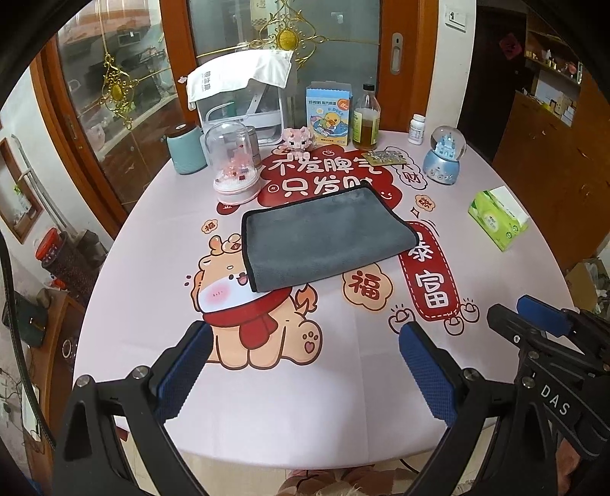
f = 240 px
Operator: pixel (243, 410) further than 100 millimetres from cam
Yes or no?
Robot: Yes.
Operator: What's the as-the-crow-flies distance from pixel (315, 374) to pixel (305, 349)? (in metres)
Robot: Around 0.039 metres.
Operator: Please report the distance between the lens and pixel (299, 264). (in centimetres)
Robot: 36.3 centimetres.
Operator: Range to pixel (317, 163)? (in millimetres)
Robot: Maybe 579 millimetres.
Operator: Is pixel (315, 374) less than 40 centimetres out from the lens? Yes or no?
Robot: Yes.
